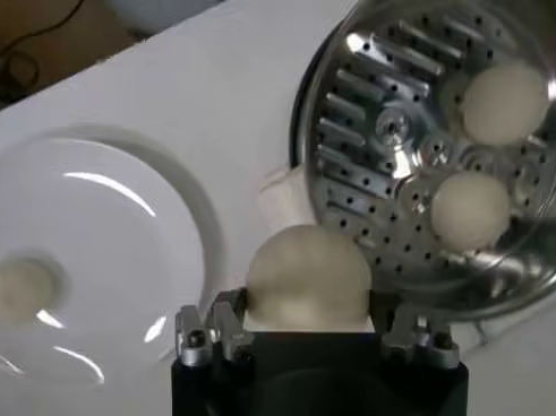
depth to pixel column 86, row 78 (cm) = 46.5
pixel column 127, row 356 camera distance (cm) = 51.5
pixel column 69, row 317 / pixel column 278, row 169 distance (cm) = 34.4
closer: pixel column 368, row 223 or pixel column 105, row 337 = pixel column 368, row 223
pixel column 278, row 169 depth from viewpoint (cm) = 50.1
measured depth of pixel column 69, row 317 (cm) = 50.4
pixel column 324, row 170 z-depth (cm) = 35.8
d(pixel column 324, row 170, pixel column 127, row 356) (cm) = 38.3
